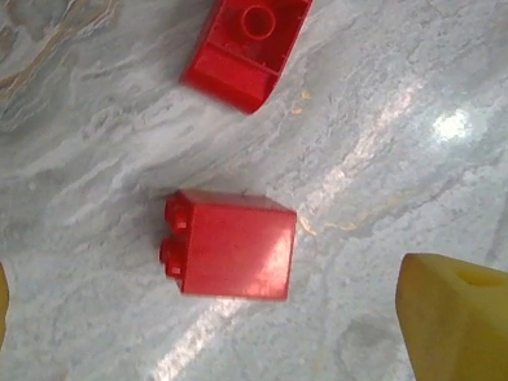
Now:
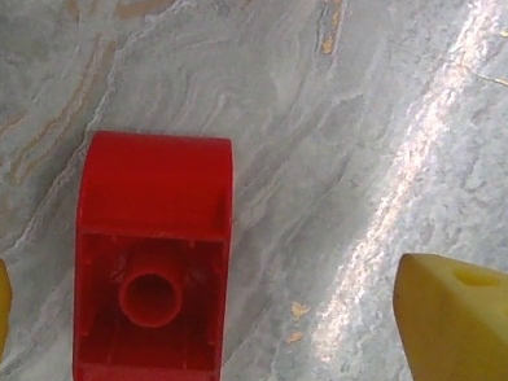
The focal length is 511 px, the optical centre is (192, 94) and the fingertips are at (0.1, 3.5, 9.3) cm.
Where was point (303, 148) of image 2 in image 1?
[337, 3]
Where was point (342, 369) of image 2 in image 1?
[316, 142]
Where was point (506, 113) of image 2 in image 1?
[437, 28]
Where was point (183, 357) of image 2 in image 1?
[262, 59]
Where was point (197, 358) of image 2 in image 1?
[272, 62]
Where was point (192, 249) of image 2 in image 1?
[291, 0]
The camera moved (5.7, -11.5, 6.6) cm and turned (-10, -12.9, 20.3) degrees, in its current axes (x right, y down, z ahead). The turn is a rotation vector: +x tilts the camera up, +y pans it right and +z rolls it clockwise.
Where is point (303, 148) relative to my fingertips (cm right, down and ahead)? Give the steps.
Match in image 1: (337, 3)
Lens distortion: small
Corrected for the turn = (337, 3) rotated by (10, 12.9, -20.3) degrees = (417, -179)
Shift in y = -179 - 148 = -327 px
Pixels from centre = -179 - 94 = -273 px
Depth = (focal length * move down - pixels from centre * move ahead) / shift = (511 * (-11.5) - (-273) * 6.6) / (-327) = (-5876.5 - (-1801.8)) / (-327) = -4074.7 / (-327) = 12.5 cm
Right of the camera = (x - centre x) * depth / focal length = (303 - 192) * 12.5 / 511 = 2.7 cm
Down from the camera = (y - centre y) * depth / focal length = (148 - 94) * 12.5 / 511 = 1.3 cm
Offset = (right, down, depth) - fingertips = (2.7, 1.3, 12.5) - (0.1, 3.5, 9.3) = (2.6, -2.2, 3.2) cm
If I closed now, would that point be between the fingertips? no
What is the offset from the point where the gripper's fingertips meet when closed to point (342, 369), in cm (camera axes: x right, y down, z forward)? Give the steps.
Match in image 1: (316, 142)
Lens distortion: small
Corrected for the turn = (316, 142) rotated by (10, 12.9, -20.3) degrees = (440, -18)
Shift in y = -18 - 369 = -387 px
Pixels from centre = -18 - 94 = -112 px
Depth = (focal length * move down - pixels from centre * move ahead) / shift = (511 * (-11.5) - (-112) * 6.6) / (-387) = (-5876.5 - (-739.2)) / (-387) = -5137.3 / (-387) = 13.3 cm
Right of the camera ≈ 4.0 cm
Down from the camera ≈ 7.3 cm
Offset = (right, down, depth) - fingertips = (4.0, 7.3, 13.3) - (0.1, 3.5, 9.3) = (3.9, 3.8, 4.0) cm
If I closed now, would that point be between the fingertips? no
